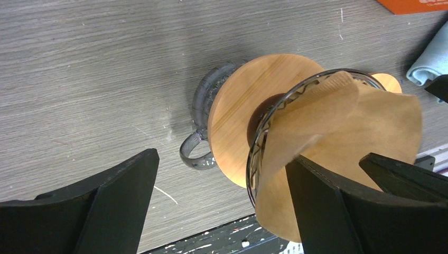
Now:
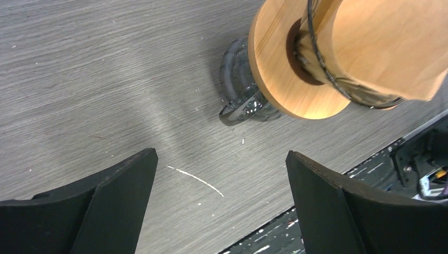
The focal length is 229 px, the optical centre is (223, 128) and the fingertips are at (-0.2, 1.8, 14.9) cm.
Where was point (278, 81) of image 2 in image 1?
[230, 157]
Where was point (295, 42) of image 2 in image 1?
[258, 124]
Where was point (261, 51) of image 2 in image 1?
[218, 128]
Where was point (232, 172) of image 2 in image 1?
[189, 185]
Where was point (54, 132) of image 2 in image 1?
[14, 132]
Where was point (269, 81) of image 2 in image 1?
[221, 157]
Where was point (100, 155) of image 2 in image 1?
[61, 158]
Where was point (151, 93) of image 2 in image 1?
[118, 106]
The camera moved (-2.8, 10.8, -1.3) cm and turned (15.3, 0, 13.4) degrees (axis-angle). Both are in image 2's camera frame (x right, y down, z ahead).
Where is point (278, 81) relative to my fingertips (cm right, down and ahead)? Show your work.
Same point in image 1: (230, 157)
Lens distortion: small
With the camera's turn undone = (230, 157) rotated by (-15.3, 0, -13.4) degrees = (245, 220)
Parallax in y = 220 − 81 = 139 px
Pixels from centre = 220 − 128 = 92 px
Depth = (focal length × move down − pixels from centre × move ahead) ÷ parallax = (229 × 10.8 − 92 × (-1.3)) ÷ 139 = (2473.2 − (-119.6)) ÷ 139 = 2592.8 ÷ 139 = 18.7 cm
Right of the camera = (x − centre x) × depth ÷ focal length = (278 − 223) × 18.7 ÷ 229 = 4.5 cm
Down from the camera = (y − centre y) × depth ÷ focal length = (81 − 128) × 18.7 ÷ 229 = -3.8 cm
From the fingertips = (right, down, depth) − fingertips = (4.5, -3.8, 18.7) − (-0.2, 1.8, 14.9) = (4.7, -5.6, 3.8) cm
Between the fingers? no
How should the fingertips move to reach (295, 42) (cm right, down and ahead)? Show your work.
Same point in image 1: (258, 124)
Lens distortion: small
With the camera's turn undone = (258, 124) rotated by (-15.3, 0, -13.4) degrees = (264, 177)
Parallax in y = 177 − 42 = 135 px
Pixels from centre = 177 − 128 = 49 px
Depth = (focal length × move down − pixels from centre × move ahead) ÷ parallax = (229 × 10.8 − 49 × (-1.3)) ÷ 135 = (2473.2 − (-63.7)) ÷ 135 = 2536.9 ÷ 135 = 18.8 cm
Right of the camera = (x − centre x) × depth ÷ focal length = (295 − 223) × 18.8 ÷ 229 = 5.9 cm
Down from the camera = (y − centre y) × depth ÷ focal length = (42 − 128) × 18.8 ÷ 229 = -7.1 cm
From the fingertips = (right, down, depth) − fingertips = (5.9, -7.1, 18.8) − (-0.2, 1.8, 14.9) = (6.1, -8.9, 3.9) cm
Between the fingers? no
